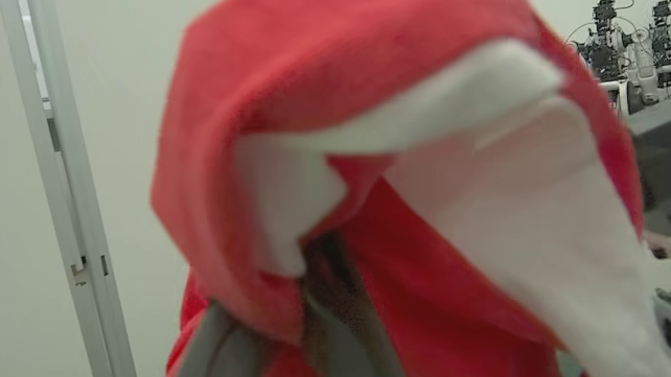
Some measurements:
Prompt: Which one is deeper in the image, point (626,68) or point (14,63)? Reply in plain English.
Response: Between point (626,68) and point (14,63), the one that lies farther from the camera is point (626,68).

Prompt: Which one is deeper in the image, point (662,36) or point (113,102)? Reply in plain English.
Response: Between point (662,36) and point (113,102), the one that lies farther from the camera is point (662,36).

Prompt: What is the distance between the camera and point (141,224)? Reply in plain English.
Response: From the viewpoint of this photo, point (141,224) is 894 millimeters away.

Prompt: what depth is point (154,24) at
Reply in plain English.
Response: The distance between the camera and point (154,24) comes out to 931 millimeters.

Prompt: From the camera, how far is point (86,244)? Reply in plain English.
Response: From the viewpoint of this photo, point (86,244) is 814 millimeters away.

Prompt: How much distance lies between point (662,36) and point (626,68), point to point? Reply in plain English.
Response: The actual distance between point (662,36) and point (626,68) is close to 713 millimeters.

